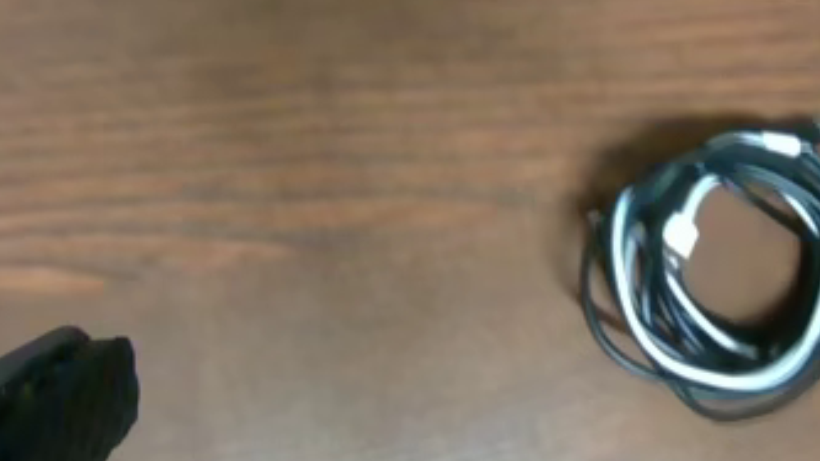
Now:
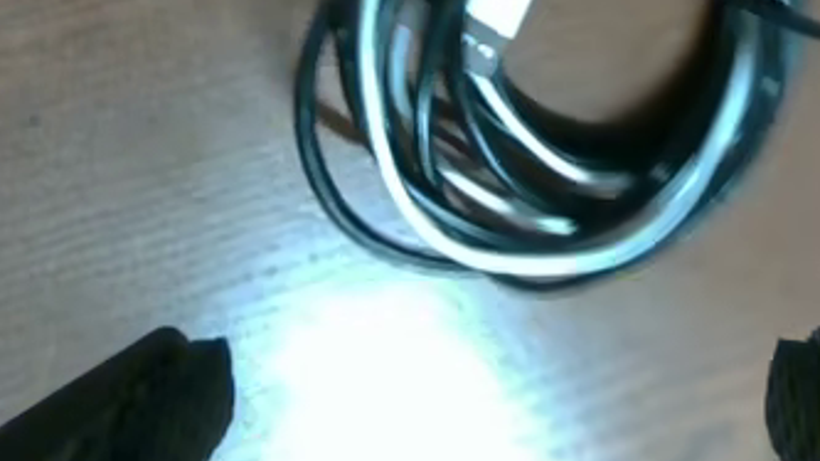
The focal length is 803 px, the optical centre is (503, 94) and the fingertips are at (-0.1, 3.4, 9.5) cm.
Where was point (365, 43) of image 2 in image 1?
[615, 251]
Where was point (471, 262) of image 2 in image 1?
[675, 370]
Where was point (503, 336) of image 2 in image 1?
[692, 458]
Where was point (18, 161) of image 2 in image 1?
[429, 313]
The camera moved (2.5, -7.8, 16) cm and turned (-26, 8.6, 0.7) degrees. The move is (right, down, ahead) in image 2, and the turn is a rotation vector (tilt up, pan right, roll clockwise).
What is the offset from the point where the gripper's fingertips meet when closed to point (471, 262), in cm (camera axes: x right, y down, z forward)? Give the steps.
Same point in image 1: (675, 370)
Lens distortion: small
With the camera's turn undone = (675, 370) rotated by (26, -8.6, -0.7) degrees = (546, -9)
Shift in y = -9 − 262 = -271 px
Pixels from centre = -9 − 94 = -103 px
Depth = (focal length × move down − pixels from centre × move ahead) ÷ shift = (803 × (-7.8) − (-103) × 16) ÷ (-271) = (-6263.4 − (-1648)) ÷ (-271) = -4615.4 ÷ (-271) = 17.0 cm
Right of the camera = (x − centre x) × depth ÷ focal length = (471 − 503) × 17.0 ÷ 803 = -0.7 cm
Down from the camera = (y − centre y) × depth ÷ focal length = (262 − 94) × 17.0 ÷ 803 = 3.6 cm
From the fingertips = (right, down, depth) − fingertips = (-0.7, 3.6, 17.0) − (-0.1, 3.4, 9.5) = (-0.6, 0.2, 7.5) cm
Between the fingers? no
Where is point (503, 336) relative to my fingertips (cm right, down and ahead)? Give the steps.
Same point in image 1: (692, 458)
Lens distortion: small
With the camera's turn undone = (692, 458) rotated by (26, -8.6, -0.7) degrees = (557, 66)
Shift in y = 66 − 336 = -270 px
Pixels from centre = 66 − 94 = -28 px
Depth = (focal length × move down − pixels from centre × move ahead) ÷ shift = (803 × (-7.8) − (-28) × 16) ÷ (-270) = (-6263.4 − (-448)) ÷ (-270) = -5815.4 ÷ (-270) = 21.5 cm
Right of the camera = (x − centre x) × depth ÷ focal length = (503 − 503) × 21.5 ÷ 803 = 0.0 cm
Down from the camera = (y − centre y) × depth ÷ focal length = (336 − 94) × 21.5 ÷ 803 = 6.5 cm
From the fingertips = (right, down, depth) − fingertips = (0.0, 6.5, 21.5) − (-0.1, 3.4, 9.5) = (0.1, 3.1, 12.0) cm
Between the fingers? no
